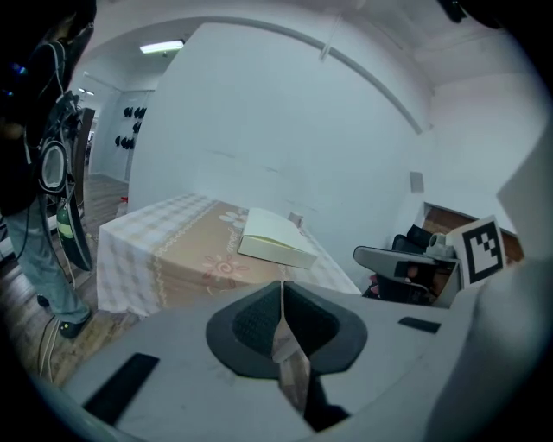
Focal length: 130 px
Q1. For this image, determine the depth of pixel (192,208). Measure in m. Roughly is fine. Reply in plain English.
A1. Measured from the camera, pixel (192,208) is 0.51 m away.

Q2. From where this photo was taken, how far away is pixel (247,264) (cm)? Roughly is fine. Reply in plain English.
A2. In camera coordinates, pixel (247,264) has a depth of 33 cm.

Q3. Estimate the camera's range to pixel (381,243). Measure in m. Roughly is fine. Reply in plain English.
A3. The camera is separated from pixel (381,243) by 1.11 m.

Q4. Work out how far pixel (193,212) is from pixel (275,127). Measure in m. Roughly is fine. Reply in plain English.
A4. The actual distance between pixel (193,212) and pixel (275,127) is close to 0.66 m.

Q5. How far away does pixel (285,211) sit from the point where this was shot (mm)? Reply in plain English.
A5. Seen from the camera, pixel (285,211) lies at a depth of 863 mm.

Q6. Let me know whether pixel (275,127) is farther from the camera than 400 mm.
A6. Yes

